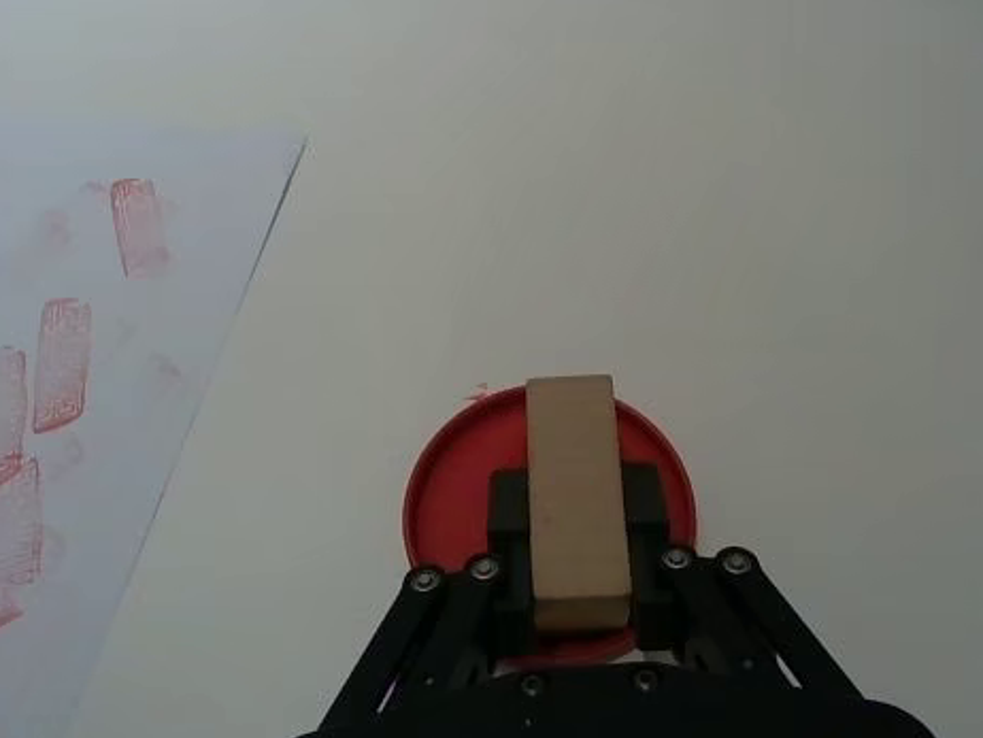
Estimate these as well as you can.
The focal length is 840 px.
Q: Determine the physical width of the stamp at (x=577, y=500). Answer in centimeters. Digits only.
A: 1.8
Q: So how long's the stamp at (x=577, y=500)? Answer in centimeters. Digits only.
A: 4.9
Q: In this picture, how far from the camera is the stamp at (x=577, y=500)? Answer in centimeters. Digits only.
A: 16.2
Q: For the log: distance between the white table at (x=515, y=92) and the stamp at (x=577, y=500)? Answer in centimeters. Digits only.
A: 15.8
